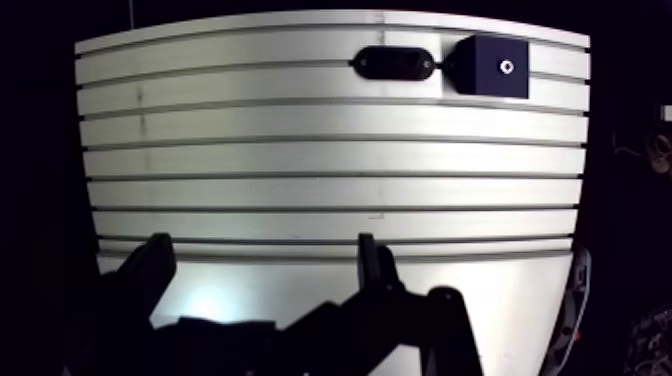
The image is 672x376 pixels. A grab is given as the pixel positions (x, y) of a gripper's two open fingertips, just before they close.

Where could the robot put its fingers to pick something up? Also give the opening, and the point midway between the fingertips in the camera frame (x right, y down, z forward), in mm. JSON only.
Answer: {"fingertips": [[488, 32], [488, 102]], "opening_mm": 90, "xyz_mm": [196, -163, 429]}

